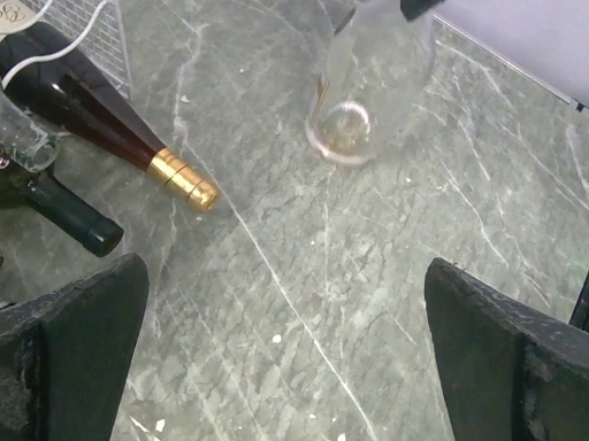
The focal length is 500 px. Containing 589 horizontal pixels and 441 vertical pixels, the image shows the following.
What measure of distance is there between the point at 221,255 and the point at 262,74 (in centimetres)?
22.6

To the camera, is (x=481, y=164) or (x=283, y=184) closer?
(x=283, y=184)

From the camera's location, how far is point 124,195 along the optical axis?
45.9 centimetres

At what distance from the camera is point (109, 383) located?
0.397ft

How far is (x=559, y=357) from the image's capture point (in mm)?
76

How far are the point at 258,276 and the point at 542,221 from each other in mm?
321

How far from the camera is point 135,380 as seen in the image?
39.1 cm

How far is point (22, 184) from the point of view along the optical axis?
1.267ft

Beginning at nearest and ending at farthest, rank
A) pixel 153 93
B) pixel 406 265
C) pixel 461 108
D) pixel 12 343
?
pixel 12 343 < pixel 406 265 < pixel 153 93 < pixel 461 108

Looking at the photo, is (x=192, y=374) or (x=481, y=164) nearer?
(x=192, y=374)

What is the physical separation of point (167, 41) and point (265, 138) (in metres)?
0.16

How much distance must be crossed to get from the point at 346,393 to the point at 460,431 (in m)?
0.31

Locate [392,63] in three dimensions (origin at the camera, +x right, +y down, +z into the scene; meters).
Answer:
(0.082, -0.130, 0.406)

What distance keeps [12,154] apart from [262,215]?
0.22m

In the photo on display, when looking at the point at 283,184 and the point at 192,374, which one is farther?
the point at 283,184

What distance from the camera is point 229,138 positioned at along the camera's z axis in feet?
1.67

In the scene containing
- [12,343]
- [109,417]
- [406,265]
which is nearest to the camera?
[12,343]

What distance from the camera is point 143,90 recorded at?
1.696ft

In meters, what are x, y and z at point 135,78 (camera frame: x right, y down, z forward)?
(-0.168, -0.150, 0.521)

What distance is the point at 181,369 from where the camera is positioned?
401mm

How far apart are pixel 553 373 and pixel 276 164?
44.2cm

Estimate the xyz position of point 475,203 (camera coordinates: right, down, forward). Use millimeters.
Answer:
(196, -18, 531)

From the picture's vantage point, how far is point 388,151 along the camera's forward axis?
541 millimetres
